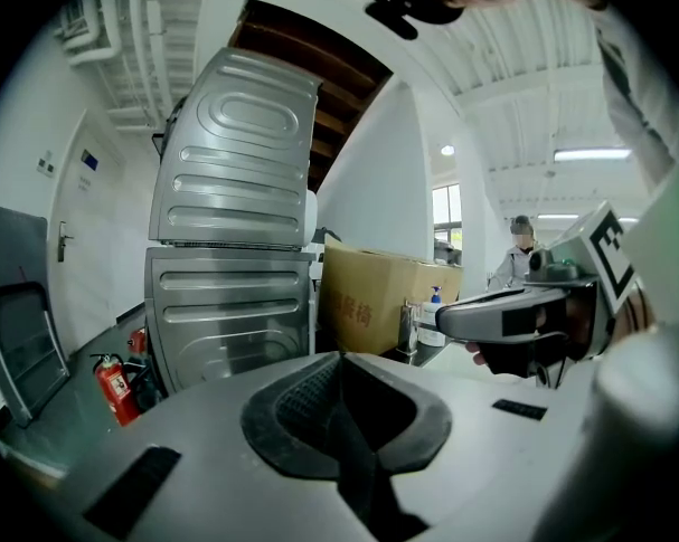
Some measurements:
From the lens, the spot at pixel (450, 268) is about 63 cm away.
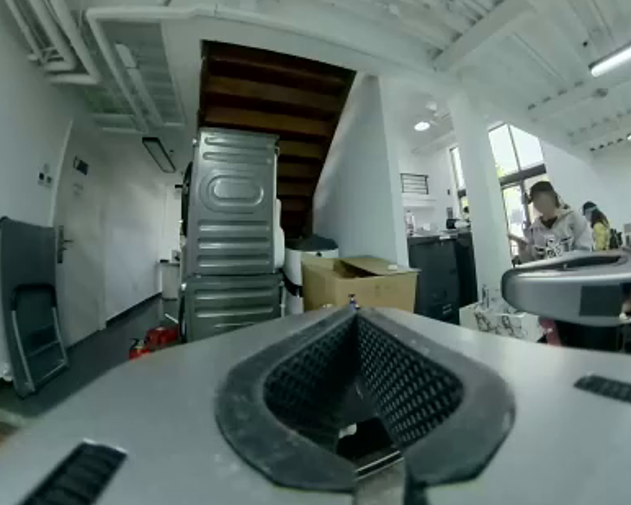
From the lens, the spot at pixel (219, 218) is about 131 cm away.
